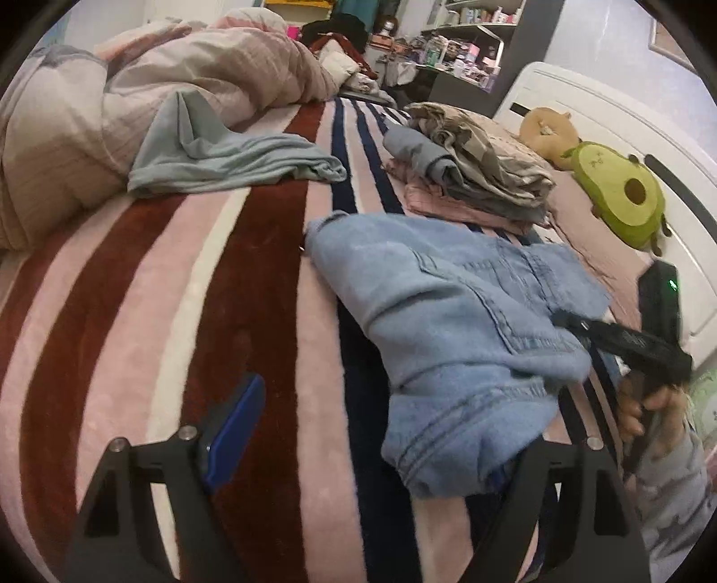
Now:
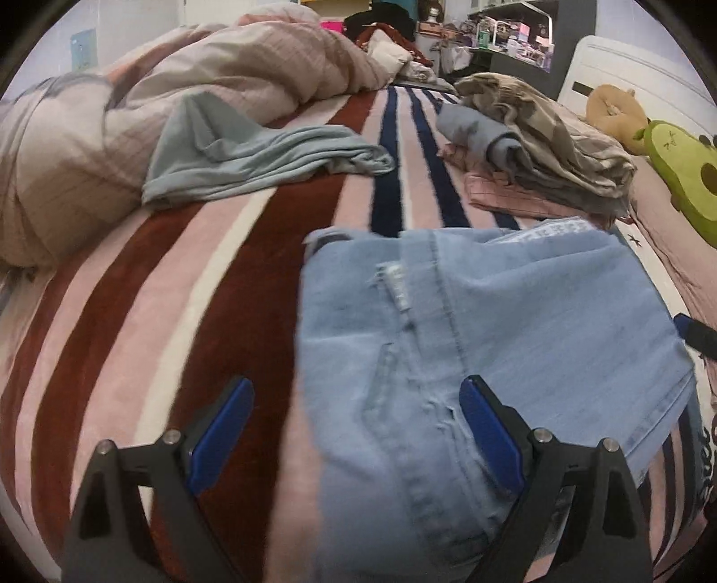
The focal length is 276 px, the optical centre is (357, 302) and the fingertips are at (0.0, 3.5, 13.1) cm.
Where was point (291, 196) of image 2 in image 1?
[266, 195]
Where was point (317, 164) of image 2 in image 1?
[286, 170]
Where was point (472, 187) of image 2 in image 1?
[412, 196]
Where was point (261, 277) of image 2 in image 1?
[255, 260]
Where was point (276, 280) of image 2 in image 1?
[268, 262]
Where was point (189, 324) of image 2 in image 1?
[195, 295]
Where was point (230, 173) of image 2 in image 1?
[213, 171]
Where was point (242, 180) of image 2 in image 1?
[221, 177]
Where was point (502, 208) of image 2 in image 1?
[436, 214]
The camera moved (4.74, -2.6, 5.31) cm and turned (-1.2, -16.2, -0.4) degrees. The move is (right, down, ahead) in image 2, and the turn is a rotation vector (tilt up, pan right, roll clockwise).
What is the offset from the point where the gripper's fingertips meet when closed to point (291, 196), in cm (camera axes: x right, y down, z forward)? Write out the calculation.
Same point in image 1: (266, 195)
Lens distortion: too large to triangulate
Estimated depth ≈ 26.8 cm
Right of the camera ≈ -6.8 cm
Down from the camera ≈ -11.1 cm
Offset = (right, down, depth) - fingertips = (-6.8, -11.1, 26.8) - (0.0, 3.5, 13.1) = (-6.8, -14.6, 13.7) cm
Is that point where the fingertips would close? no
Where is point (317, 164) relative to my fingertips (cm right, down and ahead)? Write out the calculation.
Same point in image 1: (286, 170)
Lens distortion: too large to triangulate
Estimated depth ≈ 28.4 cm
Right of the camera ≈ -4.5 cm
Down from the camera ≈ -15.7 cm
Offset = (right, down, depth) - fingertips = (-4.5, -15.7, 28.4) - (0.0, 3.5, 13.1) = (-4.5, -19.2, 15.3) cm
Is that point where the fingertips would close? no
